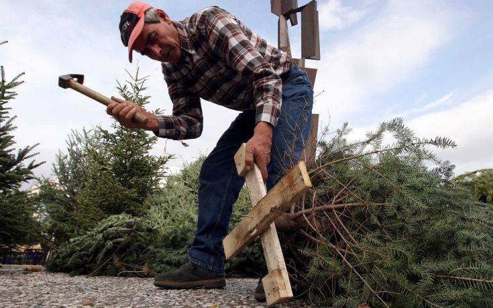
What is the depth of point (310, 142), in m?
2.972
